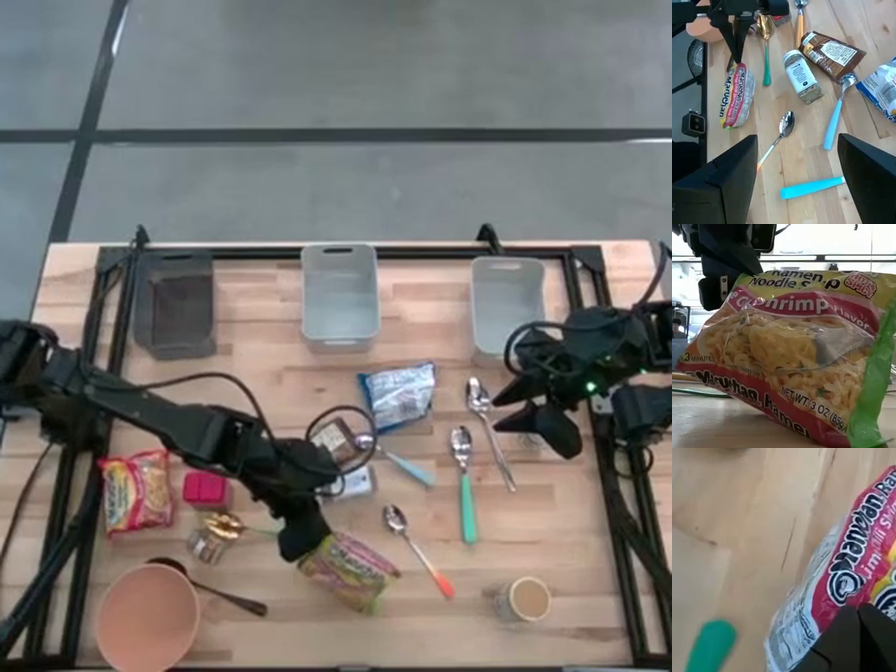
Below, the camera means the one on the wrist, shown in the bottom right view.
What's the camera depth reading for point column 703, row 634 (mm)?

194

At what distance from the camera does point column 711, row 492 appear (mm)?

204

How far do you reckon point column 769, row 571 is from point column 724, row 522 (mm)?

40

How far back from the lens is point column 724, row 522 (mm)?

206

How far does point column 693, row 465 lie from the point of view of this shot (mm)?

200

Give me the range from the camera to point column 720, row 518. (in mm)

206

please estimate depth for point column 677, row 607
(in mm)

189

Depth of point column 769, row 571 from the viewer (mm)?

218

